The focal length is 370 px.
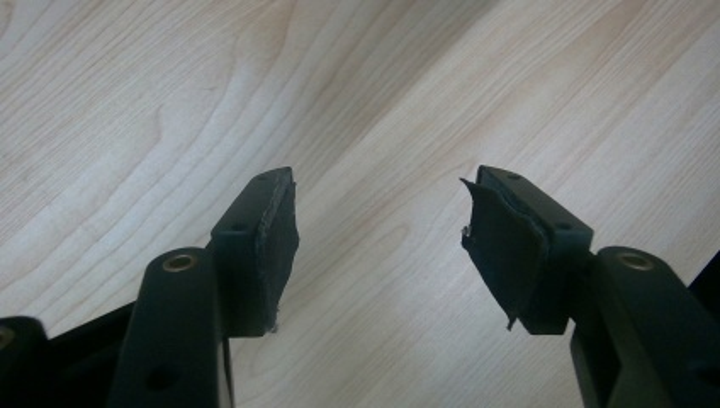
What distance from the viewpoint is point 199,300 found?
64mm

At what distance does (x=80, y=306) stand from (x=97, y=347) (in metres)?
0.142

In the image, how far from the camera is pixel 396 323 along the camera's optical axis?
0.599 ft

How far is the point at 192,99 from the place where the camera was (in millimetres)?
190

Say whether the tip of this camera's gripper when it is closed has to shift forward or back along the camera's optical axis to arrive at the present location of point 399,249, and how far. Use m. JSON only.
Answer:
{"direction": "forward", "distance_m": 0.079}

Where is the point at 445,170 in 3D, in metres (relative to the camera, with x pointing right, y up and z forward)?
(0.044, 0.017, 0.191)

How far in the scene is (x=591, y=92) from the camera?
7.83 inches

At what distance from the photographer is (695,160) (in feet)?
0.647

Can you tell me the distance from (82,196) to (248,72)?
0.104 meters

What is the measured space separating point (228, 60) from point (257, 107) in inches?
1.19

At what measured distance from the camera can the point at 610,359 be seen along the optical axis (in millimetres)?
64

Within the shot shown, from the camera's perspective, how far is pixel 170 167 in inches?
7.32

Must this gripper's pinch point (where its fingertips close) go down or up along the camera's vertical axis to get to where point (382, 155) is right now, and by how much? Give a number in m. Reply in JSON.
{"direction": "up", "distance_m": 0.021}

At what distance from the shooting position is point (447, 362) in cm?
18.1

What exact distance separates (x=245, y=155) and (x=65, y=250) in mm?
99

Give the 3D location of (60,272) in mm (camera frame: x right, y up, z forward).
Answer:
(-147, -33, 179)

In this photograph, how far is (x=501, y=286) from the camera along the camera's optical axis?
9.3 centimetres

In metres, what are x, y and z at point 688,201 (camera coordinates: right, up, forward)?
(0.175, 0.002, 0.195)

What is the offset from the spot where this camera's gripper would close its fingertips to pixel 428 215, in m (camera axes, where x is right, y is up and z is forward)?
(0.030, -0.010, 0.081)

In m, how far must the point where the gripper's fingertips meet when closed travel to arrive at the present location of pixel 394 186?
0.083

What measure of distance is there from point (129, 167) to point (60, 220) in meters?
0.042

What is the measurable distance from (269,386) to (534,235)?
15.2cm
